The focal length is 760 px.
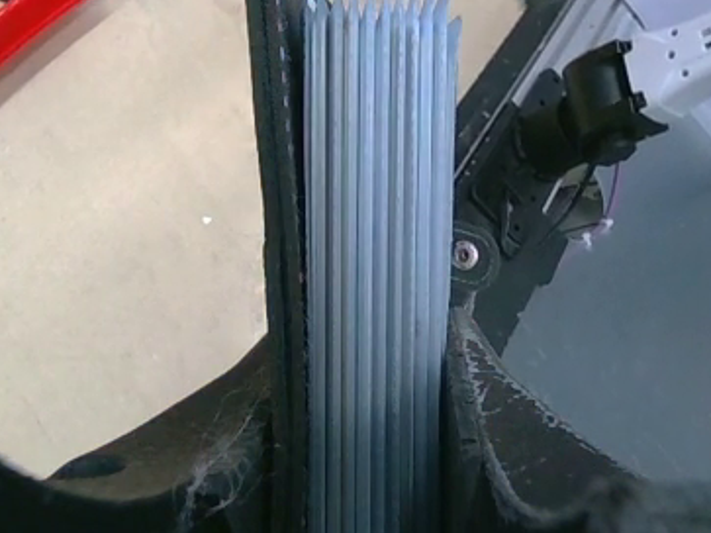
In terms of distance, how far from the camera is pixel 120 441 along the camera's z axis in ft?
0.285

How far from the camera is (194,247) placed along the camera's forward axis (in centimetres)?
51.8

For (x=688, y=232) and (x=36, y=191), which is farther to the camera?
(x=688, y=232)

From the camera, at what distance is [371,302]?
106 millimetres

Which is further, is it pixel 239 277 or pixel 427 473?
pixel 239 277

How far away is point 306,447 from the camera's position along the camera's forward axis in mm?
106

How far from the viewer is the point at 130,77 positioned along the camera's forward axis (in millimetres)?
522

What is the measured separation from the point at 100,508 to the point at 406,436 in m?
0.068

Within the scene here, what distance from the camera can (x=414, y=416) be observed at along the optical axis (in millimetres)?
109

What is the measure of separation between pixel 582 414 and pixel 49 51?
0.500 metres

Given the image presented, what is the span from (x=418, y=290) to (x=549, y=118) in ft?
1.949

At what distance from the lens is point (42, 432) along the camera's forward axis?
446 millimetres

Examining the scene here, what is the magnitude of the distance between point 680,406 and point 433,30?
71.3 cm

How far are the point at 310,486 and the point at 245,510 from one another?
28 mm

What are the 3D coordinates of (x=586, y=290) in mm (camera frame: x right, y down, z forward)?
(215, 23, 698)

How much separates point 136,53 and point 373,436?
0.478 meters

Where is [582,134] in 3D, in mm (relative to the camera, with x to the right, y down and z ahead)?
(187, -109, 608)

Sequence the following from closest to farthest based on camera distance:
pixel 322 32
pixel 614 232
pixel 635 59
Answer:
pixel 322 32
pixel 635 59
pixel 614 232

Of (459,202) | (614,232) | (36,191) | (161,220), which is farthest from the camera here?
(614,232)

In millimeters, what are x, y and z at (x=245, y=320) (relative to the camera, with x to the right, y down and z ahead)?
(-72, 35, 525)

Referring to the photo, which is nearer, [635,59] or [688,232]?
[635,59]

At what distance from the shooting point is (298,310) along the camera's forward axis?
102 mm

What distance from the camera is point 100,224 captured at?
1.605 ft
